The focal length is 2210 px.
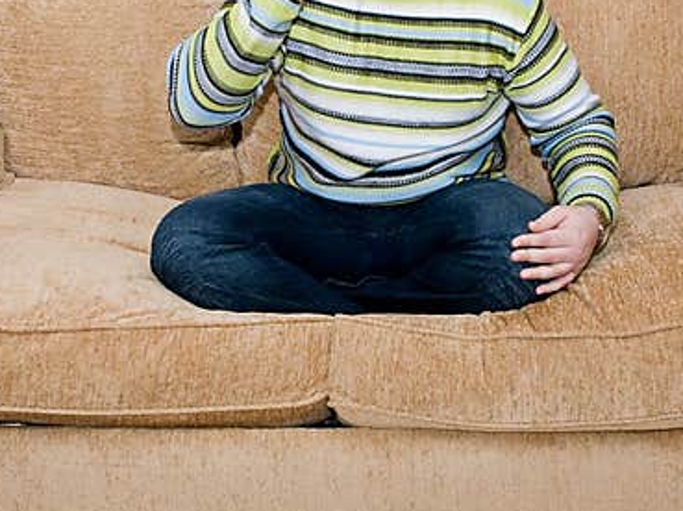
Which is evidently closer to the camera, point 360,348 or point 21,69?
point 360,348

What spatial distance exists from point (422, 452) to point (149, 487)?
455 millimetres

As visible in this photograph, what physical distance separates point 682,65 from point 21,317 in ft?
4.57

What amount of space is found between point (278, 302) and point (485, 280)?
1.15ft

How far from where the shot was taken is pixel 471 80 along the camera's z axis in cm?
388

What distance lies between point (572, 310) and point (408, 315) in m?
0.27

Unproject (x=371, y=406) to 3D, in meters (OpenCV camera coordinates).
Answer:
(0.05, 0.24, 3.54)

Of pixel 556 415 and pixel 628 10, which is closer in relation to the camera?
pixel 556 415

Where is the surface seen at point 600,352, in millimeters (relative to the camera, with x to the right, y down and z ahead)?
(416, 156, 3549)

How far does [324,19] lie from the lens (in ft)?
12.7

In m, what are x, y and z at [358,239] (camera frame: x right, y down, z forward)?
(0.03, -0.03, 3.86)

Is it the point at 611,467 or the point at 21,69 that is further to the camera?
the point at 21,69

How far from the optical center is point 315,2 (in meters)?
3.87

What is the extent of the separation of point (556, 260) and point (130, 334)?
0.71m

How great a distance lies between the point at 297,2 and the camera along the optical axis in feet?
12.4

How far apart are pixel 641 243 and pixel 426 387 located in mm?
533

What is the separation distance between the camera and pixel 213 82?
3.86m

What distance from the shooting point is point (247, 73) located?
3.85 metres

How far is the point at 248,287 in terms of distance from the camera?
12.1 ft

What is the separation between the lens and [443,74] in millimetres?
3865

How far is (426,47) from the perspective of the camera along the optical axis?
386cm
